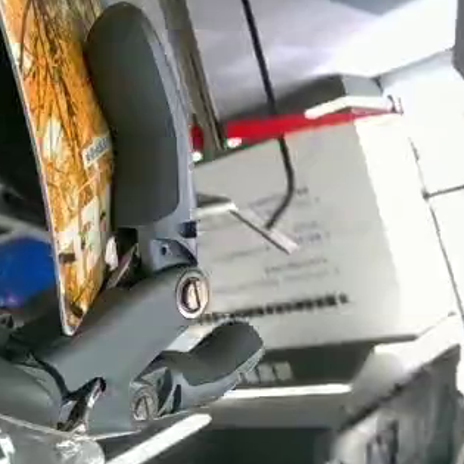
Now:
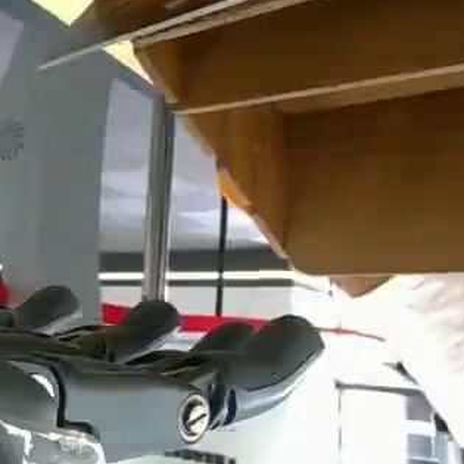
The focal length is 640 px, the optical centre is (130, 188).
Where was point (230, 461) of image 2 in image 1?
[341, 298]
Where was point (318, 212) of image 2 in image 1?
out of view
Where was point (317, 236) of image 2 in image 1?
out of view
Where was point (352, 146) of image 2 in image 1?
out of view
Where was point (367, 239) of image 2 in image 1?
out of view
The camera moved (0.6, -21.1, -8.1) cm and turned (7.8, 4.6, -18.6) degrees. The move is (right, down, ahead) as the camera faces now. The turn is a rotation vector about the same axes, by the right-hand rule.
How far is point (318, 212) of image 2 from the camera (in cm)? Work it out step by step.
In image 1: out of view, so can't triangulate
Depth ≈ 23.3 cm
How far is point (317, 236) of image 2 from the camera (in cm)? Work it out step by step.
In image 1: out of view, so can't triangulate
Depth ≈ 23.0 cm
